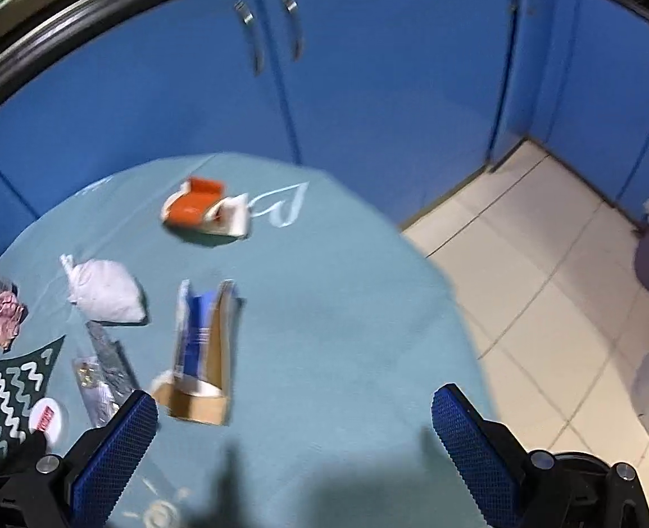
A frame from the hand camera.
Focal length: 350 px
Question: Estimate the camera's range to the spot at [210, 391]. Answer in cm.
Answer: around 18 centimeters

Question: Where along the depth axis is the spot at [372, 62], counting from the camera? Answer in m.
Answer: around 0.52 meters

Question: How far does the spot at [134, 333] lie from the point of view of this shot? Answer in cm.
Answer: around 21 centimeters

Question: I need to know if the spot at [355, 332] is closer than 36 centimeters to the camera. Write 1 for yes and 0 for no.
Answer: 1

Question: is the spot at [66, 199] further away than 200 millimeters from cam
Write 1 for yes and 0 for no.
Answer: 1

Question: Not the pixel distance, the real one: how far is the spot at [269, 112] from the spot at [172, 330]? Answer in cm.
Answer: around 37 centimeters

